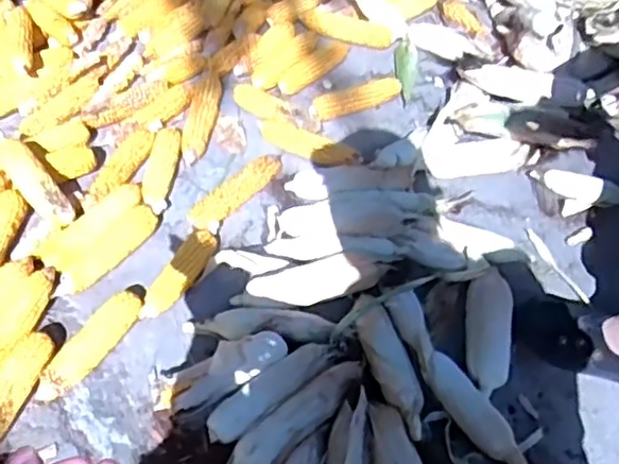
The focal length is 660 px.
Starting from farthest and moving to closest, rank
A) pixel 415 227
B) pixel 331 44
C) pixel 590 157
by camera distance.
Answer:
pixel 331 44 → pixel 590 157 → pixel 415 227

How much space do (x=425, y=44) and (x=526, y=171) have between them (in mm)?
386

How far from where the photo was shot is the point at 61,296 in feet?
3.375

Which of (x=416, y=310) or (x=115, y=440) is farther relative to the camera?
(x=416, y=310)

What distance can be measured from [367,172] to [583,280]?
1.338ft

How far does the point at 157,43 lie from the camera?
1439 millimetres

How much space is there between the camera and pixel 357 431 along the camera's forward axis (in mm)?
859

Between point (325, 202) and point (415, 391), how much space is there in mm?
368

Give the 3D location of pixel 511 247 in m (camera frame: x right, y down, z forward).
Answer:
(0.327, 0.026, 1.082)

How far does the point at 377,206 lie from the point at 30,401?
616mm

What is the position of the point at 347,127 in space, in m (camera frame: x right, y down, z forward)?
(0.076, -0.207, 1.332)

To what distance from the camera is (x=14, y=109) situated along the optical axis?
1.274 metres

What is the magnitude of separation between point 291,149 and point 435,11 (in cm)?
59.1

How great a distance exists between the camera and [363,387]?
2.978ft

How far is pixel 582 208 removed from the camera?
1203mm

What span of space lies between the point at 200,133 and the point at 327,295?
43.7cm

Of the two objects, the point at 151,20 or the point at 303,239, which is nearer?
the point at 303,239

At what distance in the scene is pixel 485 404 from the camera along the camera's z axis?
916mm

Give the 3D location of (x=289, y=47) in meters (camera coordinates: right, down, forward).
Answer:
(-0.043, -0.389, 1.413)

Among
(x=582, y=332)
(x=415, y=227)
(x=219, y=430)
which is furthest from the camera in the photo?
(x=415, y=227)

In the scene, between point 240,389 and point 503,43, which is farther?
point 503,43

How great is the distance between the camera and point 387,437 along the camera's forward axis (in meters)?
0.842

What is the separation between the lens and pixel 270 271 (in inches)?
42.20
